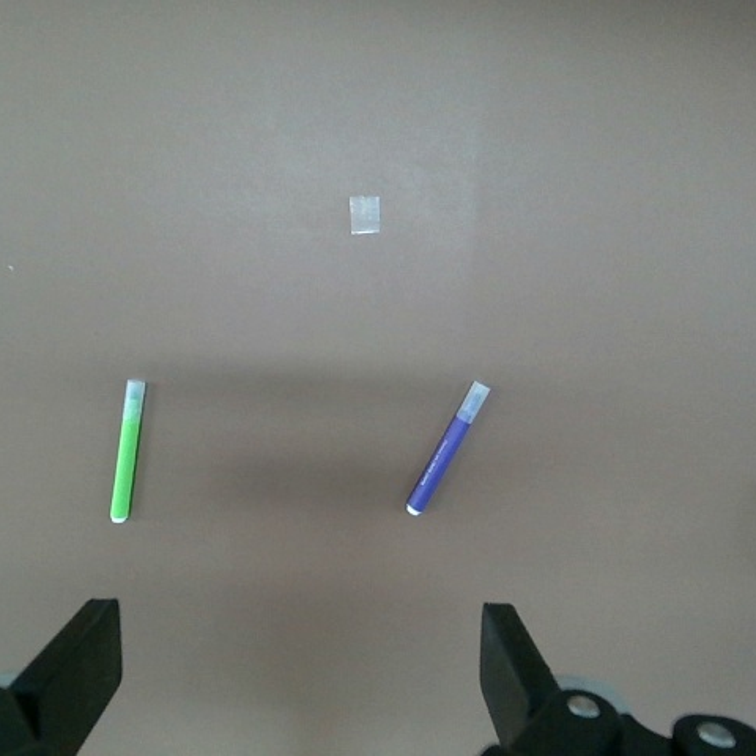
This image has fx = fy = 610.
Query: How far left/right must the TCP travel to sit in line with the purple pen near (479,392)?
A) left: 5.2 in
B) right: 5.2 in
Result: B)
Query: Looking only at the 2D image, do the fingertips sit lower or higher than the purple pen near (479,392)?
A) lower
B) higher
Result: A)
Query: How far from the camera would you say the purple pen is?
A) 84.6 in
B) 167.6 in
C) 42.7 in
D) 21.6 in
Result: D)
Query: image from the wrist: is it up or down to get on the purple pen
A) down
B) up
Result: B)
